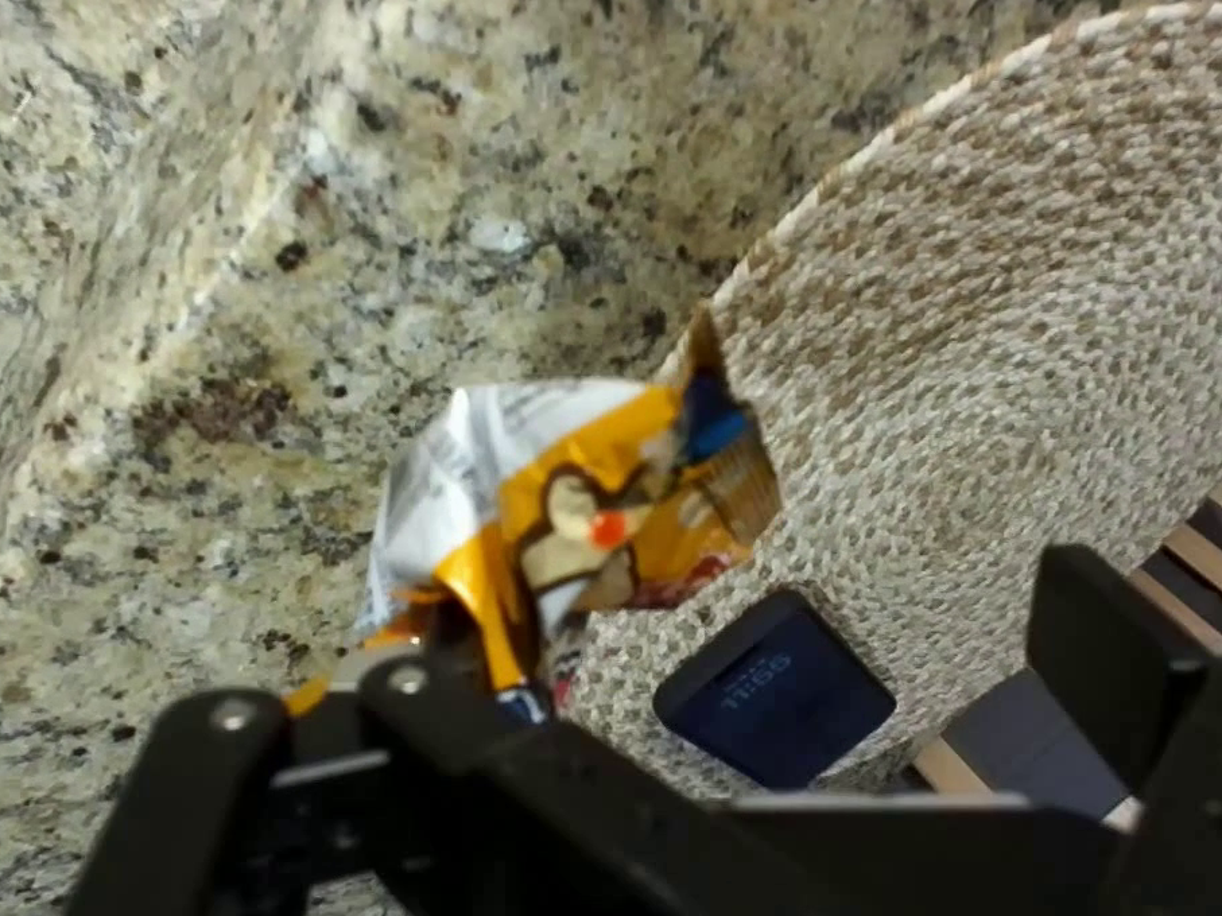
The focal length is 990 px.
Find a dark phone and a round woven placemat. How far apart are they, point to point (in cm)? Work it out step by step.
Dark phone: at (783, 695), depth ≈ 40.7 cm
Round woven placemat: at (1025, 323), depth ≈ 34.3 cm
Offset across the image ≈ 16.0 cm
Depth offset = 40.7 - 34.3 = 6.4 cm
Distance = sqrt(offset across the image^2 + depth offset^2) = sqrt(16.0^2 + 6.4^2) = 17.2 cm
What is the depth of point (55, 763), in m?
0.28
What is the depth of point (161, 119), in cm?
28.5
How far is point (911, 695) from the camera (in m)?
0.50
